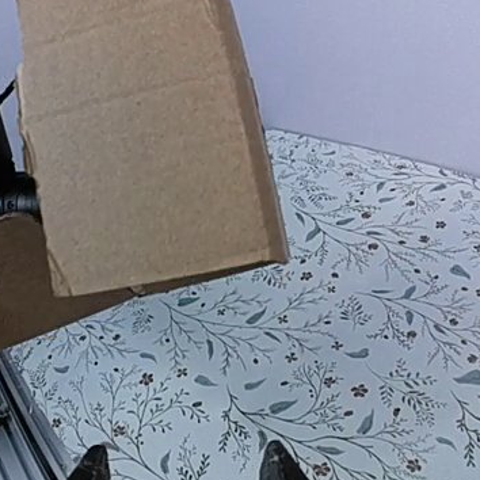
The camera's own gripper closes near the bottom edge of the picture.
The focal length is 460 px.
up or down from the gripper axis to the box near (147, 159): up
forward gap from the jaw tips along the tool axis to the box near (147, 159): 3cm
